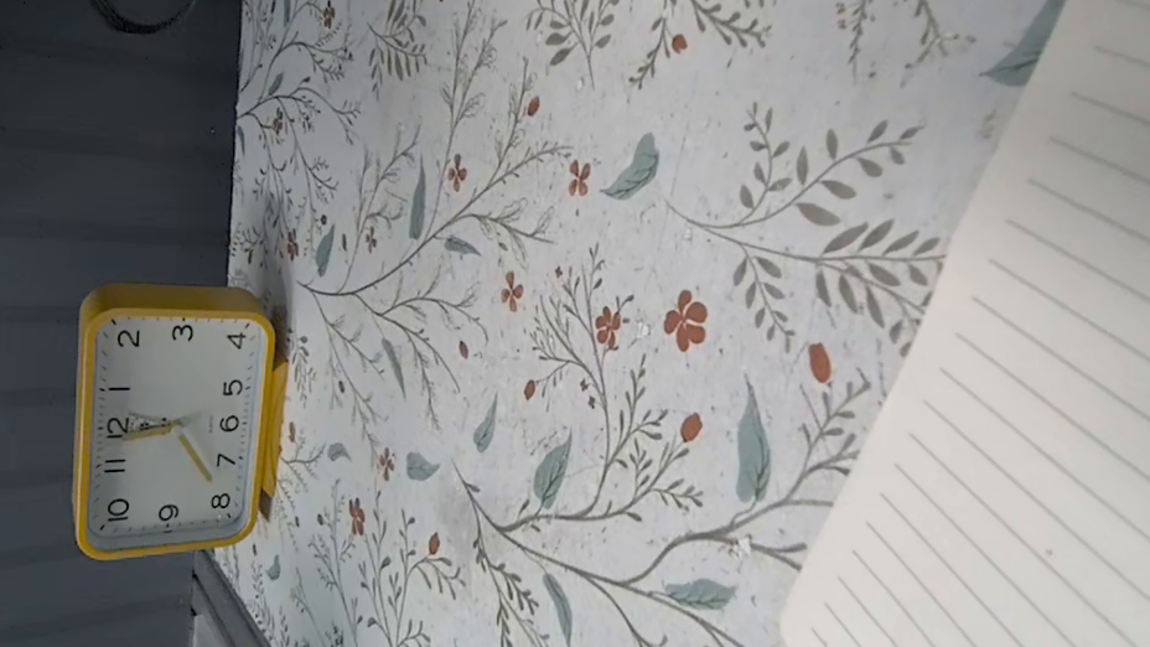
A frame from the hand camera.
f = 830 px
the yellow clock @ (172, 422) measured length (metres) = 0.153
